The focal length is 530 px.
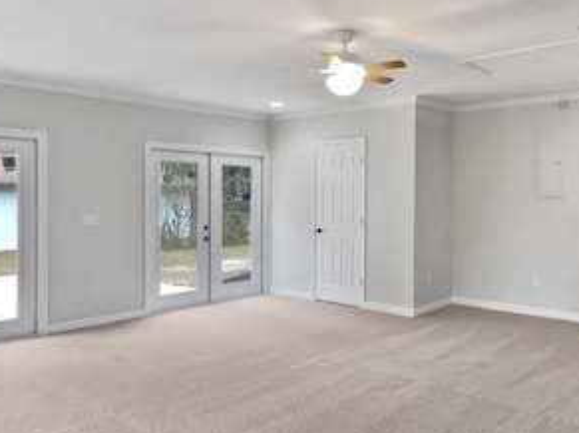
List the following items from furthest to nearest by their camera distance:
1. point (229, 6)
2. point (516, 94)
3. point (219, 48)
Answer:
point (516, 94) > point (219, 48) > point (229, 6)

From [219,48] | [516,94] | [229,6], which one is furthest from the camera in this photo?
[516,94]

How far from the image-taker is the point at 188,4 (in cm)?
333

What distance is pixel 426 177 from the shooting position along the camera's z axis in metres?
6.28

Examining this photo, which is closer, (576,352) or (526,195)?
(576,352)

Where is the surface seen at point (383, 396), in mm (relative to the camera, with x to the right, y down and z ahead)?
(690, 1290, 3722)

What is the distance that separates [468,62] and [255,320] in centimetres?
362

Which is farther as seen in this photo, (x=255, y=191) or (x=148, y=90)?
(x=255, y=191)

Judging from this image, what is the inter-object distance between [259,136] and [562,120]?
403 centimetres

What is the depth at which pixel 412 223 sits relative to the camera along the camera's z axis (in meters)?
6.12

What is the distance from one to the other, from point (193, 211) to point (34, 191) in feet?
6.19

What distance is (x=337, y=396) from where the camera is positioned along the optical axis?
12.4 feet

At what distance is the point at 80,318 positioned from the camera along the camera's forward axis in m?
6.09

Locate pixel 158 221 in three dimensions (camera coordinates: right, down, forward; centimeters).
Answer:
(-154, 7, 671)

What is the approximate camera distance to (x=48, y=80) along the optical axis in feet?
18.6

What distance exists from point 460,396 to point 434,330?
183 centimetres

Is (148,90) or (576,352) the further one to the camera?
(148,90)

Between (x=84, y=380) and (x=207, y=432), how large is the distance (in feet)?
4.89

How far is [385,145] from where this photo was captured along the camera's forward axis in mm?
6409

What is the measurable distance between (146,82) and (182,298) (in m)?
2.77

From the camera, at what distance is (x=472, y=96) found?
5.98m

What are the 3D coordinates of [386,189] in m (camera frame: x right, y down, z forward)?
(1.23, -0.33, 6.40)

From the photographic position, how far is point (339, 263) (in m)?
6.98
